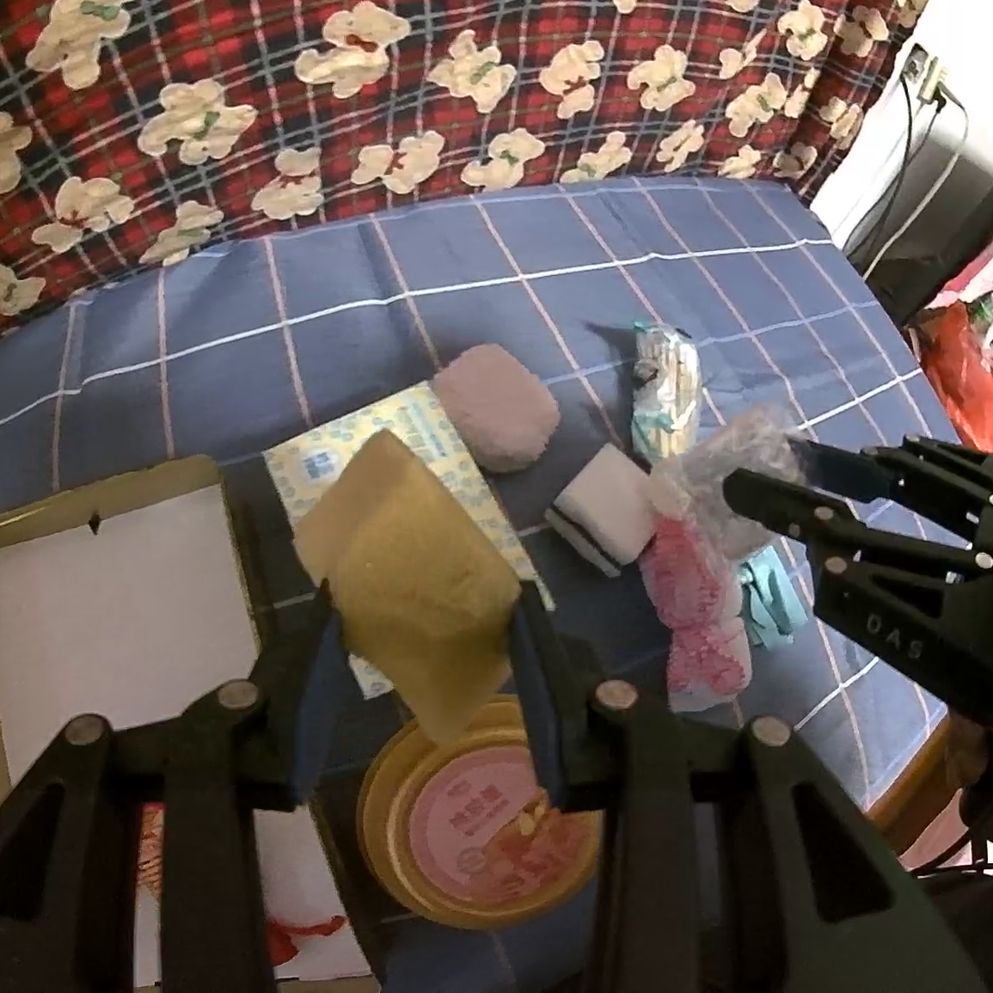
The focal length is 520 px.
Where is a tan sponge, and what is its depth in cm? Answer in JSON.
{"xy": [422, 587], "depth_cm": 10.9}
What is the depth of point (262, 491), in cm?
29.2
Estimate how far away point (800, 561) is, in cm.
29.0
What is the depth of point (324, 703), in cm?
8.8
